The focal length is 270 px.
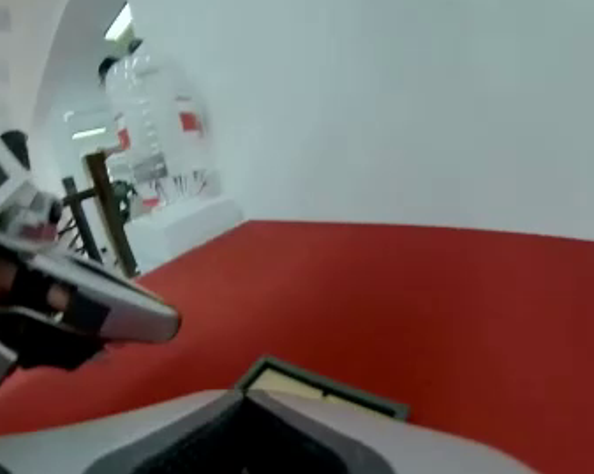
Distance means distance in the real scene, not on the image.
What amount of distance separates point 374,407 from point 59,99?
477.9cm

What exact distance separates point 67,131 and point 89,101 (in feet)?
1.925

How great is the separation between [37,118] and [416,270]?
4082 mm

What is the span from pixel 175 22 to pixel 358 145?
73.6 cm

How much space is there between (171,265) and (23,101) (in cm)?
323.5

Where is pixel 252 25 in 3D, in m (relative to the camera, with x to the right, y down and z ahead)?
(-0.089, -0.548, 0.590)

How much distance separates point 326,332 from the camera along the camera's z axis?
1.034 ft

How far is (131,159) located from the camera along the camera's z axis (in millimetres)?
680

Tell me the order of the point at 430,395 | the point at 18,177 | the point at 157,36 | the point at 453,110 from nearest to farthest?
the point at 18,177 < the point at 430,395 < the point at 453,110 < the point at 157,36

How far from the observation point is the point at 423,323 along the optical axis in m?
0.304

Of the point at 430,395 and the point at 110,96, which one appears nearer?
the point at 430,395

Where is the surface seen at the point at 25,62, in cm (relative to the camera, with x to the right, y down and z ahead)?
(-230.7, -168.1, 139.8)

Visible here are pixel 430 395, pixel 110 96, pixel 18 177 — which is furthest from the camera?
pixel 110 96

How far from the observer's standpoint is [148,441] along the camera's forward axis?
54mm

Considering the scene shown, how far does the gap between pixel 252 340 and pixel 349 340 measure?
0.384 ft

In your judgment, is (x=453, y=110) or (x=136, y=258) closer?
(x=453, y=110)

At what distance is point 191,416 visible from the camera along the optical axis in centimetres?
7.3

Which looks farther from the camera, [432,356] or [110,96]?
[110,96]

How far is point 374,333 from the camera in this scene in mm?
302

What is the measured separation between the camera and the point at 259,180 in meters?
0.771

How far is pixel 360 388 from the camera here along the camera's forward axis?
9.17 inches

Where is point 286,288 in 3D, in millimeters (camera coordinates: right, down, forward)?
(-16, 82, 425)

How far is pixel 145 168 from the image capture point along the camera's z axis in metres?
0.699
